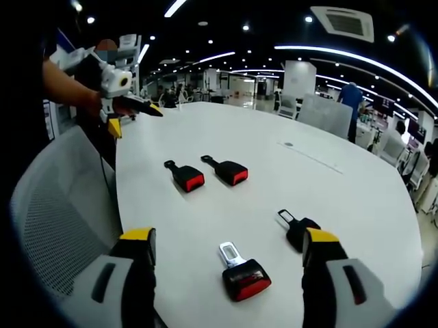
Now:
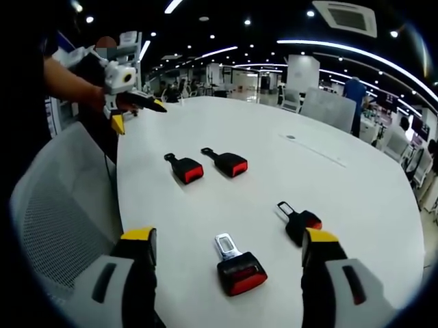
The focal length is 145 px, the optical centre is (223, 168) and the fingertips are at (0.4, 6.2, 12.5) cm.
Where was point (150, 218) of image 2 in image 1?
[151, 223]
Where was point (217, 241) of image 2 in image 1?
[221, 249]
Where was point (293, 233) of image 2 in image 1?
[294, 239]
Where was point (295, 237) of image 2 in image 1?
[296, 243]
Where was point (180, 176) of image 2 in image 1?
[181, 184]
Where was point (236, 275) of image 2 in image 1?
[242, 282]
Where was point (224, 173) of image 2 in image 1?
[224, 182]
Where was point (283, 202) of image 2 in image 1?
[284, 210]
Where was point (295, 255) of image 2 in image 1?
[296, 260]
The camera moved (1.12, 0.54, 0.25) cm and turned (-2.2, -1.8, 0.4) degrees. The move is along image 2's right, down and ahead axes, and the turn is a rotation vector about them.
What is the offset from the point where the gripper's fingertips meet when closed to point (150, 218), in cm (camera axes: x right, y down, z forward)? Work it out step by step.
Match in image 1: (151, 223)
Lens distortion: too large to triangulate
Depth ~ 21.5 cm
Right of the camera ~ -12.5 cm
Down from the camera ~ 8.6 cm
Offset = (right, down, depth) - fingertips = (-12.5, 8.6, 21.5) - (0.4, 6.2, 12.5) = (-12.9, 2.4, 9.0) cm
Is that point where the fingertips would close? no
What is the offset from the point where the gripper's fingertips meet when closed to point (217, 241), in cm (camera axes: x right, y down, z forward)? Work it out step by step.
Match in image 1: (221, 249)
Lens distortion: too large to triangulate
Depth ~ 18.7 cm
Right of the camera ~ -0.9 cm
Down from the camera ~ 10.5 cm
Offset = (right, down, depth) - fingertips = (-0.9, 10.5, 18.7) - (0.4, 6.2, 12.5) = (-1.3, 4.3, 6.2) cm
Is that point where the fingertips would close? no
